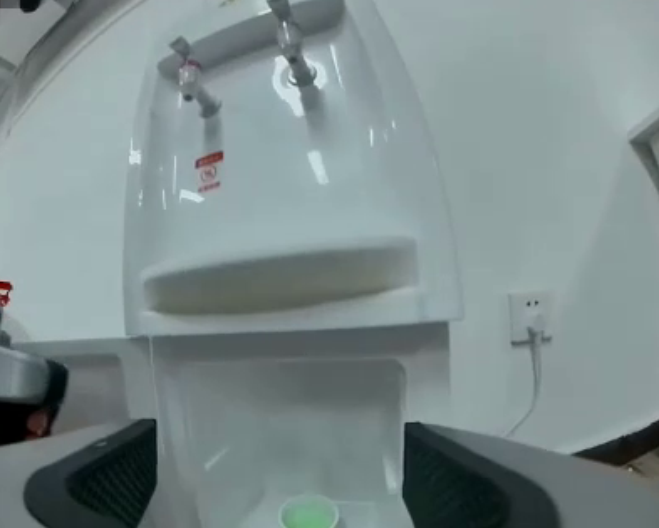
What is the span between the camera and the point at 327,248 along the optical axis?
0.15 meters

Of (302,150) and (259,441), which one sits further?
(259,441)

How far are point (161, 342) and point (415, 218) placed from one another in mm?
266

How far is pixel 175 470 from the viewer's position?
0.20m

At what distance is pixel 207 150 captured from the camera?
0.830ft

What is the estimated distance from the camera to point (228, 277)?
0.16 meters

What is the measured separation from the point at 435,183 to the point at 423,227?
3.6 centimetres

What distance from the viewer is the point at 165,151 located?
25.3cm

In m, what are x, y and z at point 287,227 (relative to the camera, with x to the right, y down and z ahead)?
(-0.036, -0.033, 0.222)

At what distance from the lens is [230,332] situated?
0.18 m

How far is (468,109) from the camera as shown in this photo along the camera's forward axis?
49.9cm

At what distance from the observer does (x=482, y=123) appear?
491mm

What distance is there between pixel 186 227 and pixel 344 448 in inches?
15.09

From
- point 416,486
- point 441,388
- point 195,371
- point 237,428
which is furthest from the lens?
point 237,428

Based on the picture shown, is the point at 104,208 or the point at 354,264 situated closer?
the point at 354,264

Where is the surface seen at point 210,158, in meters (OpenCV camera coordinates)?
(-0.124, -0.119, 0.250)

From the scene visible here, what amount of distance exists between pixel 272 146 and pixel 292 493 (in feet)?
1.67

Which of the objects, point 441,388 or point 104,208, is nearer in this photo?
point 441,388

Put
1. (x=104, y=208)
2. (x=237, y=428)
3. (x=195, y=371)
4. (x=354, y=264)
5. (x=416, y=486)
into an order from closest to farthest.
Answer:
1. (x=416, y=486)
2. (x=354, y=264)
3. (x=195, y=371)
4. (x=237, y=428)
5. (x=104, y=208)

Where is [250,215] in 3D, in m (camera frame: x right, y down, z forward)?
(-0.072, -0.047, 0.230)

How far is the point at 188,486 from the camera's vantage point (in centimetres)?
20.3

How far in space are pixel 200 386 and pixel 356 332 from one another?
17.9cm

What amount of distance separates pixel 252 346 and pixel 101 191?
559 millimetres
